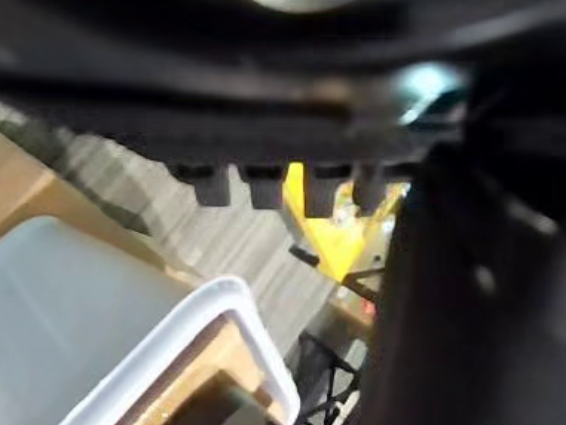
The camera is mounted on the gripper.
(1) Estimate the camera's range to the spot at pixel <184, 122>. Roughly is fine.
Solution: ~6cm.
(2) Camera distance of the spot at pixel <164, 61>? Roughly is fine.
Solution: ~5cm.
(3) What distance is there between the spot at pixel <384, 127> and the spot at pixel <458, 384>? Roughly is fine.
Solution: ~3cm.
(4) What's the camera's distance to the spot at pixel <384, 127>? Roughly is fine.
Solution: ~6cm.
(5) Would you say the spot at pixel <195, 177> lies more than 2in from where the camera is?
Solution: Yes.
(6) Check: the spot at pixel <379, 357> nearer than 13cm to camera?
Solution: Yes.
